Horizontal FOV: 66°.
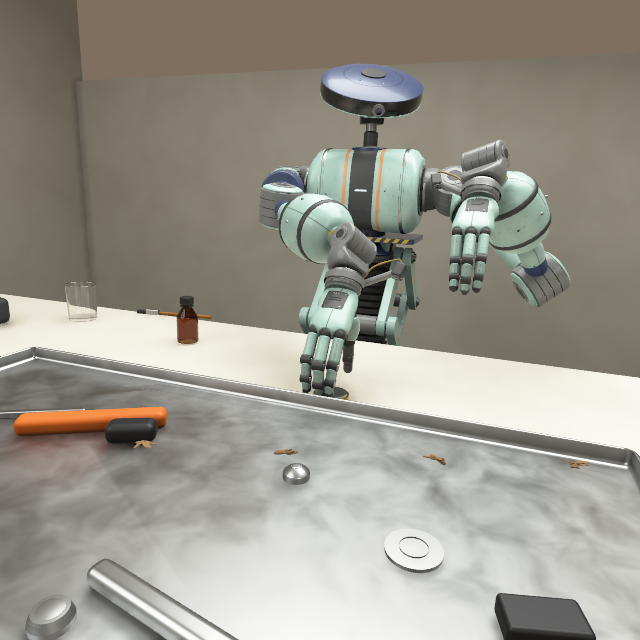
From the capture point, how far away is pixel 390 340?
125.8cm

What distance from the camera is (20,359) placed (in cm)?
85.5

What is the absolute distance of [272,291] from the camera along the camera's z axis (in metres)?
2.48

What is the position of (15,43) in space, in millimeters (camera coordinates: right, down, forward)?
(-1409, -1279, 2263)

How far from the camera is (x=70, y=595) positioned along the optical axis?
372 millimetres

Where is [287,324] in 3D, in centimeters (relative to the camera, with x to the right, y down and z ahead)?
(-16.6, 2.3, 249.4)

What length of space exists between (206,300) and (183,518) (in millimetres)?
2232

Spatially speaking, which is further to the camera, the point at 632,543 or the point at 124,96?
the point at 124,96

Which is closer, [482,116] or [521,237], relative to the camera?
[521,237]

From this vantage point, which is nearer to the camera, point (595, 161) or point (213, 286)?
point (595, 161)

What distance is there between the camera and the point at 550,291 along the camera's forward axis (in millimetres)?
992

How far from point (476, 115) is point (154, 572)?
2061mm

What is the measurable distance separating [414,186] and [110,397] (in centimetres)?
84.4

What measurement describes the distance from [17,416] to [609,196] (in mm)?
2072

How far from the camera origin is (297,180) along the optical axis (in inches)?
49.09

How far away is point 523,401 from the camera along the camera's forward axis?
787mm

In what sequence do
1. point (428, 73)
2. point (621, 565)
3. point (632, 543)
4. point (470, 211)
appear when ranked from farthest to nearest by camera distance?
point (428, 73) > point (470, 211) > point (632, 543) > point (621, 565)

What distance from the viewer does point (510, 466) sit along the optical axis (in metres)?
0.58

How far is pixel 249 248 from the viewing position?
8.111 feet

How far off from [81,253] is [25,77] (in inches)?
35.24

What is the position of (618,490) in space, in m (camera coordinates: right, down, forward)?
(0.328, 0.187, 0.538)

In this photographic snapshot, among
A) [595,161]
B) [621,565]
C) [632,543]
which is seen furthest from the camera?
[595,161]

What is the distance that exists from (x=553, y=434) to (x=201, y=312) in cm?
220.7
